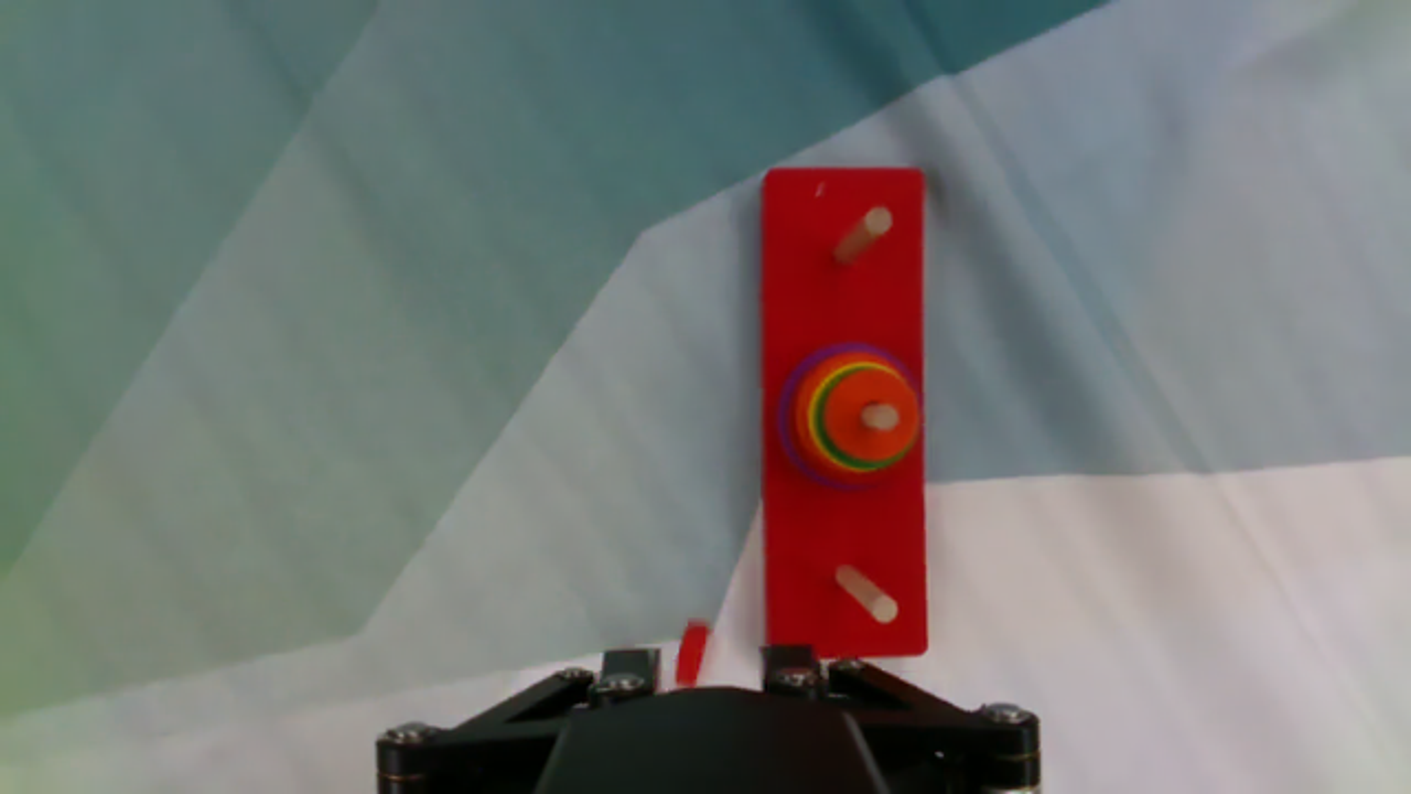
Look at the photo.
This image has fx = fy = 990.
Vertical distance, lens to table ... 14 in
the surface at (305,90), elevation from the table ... 0 in
